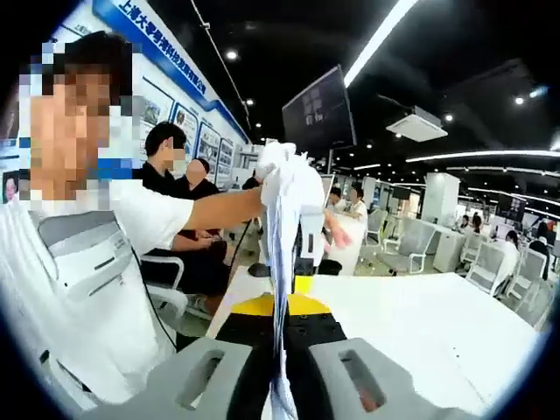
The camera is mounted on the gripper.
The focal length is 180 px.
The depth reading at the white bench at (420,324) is 34 cm.
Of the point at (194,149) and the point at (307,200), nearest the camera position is the point at (307,200).
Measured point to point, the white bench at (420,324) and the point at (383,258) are 180 cm apart.
